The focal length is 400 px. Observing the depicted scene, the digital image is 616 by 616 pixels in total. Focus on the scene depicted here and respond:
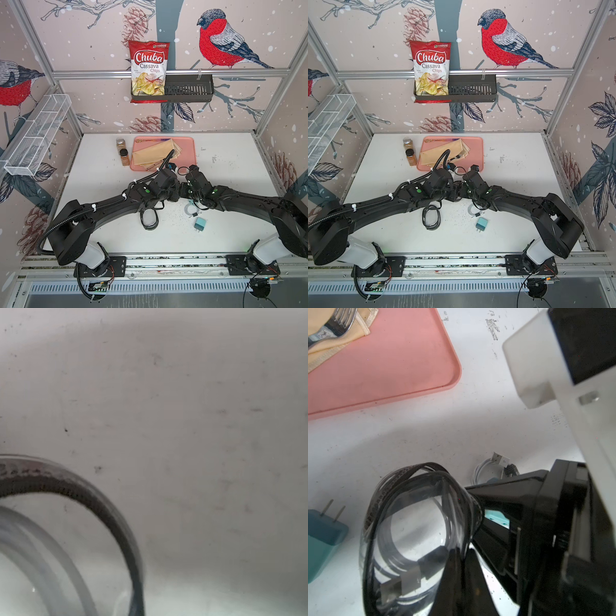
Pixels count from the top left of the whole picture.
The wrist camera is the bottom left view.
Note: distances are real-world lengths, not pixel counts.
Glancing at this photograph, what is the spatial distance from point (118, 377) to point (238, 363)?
4.8 cm

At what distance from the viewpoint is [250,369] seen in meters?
0.161

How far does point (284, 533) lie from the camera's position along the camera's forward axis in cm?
15.7

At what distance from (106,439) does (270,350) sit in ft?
0.235

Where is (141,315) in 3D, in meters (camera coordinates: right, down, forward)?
(-0.006, -0.059, 0.172)

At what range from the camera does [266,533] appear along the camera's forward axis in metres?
0.158

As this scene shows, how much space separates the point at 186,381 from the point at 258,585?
74 mm

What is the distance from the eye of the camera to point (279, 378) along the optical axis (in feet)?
0.520

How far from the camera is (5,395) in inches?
7.48

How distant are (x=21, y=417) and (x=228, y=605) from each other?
114mm

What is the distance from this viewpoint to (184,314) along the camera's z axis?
16.8 cm

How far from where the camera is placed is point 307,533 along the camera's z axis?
0.155 meters

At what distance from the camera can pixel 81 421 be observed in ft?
0.586

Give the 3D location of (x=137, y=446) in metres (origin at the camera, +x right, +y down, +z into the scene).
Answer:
(-0.008, -0.007, 0.172)
